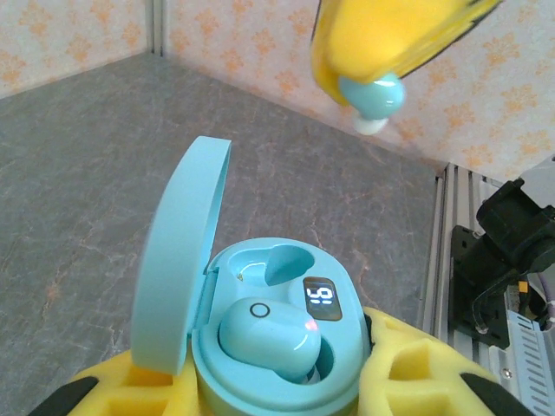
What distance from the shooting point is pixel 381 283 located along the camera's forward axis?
435 millimetres

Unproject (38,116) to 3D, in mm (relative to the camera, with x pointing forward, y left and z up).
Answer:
(533, 371, 146)

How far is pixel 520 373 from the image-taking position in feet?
1.26

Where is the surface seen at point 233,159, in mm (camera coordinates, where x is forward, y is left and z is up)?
(560, 65, 80)

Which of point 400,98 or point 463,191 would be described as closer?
point 400,98

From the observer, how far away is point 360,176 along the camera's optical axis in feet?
1.99

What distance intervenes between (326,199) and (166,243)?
1.605 feet

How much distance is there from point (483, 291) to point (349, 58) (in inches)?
17.47

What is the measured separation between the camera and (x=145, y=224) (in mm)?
423

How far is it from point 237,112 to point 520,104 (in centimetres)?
52.2

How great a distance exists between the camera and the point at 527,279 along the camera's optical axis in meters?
0.48

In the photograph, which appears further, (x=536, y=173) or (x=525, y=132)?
(x=525, y=132)

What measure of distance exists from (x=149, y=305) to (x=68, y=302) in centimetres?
33.8

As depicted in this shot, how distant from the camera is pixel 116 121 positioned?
1.864ft

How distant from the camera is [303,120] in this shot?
2.339 feet

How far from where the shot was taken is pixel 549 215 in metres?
0.35
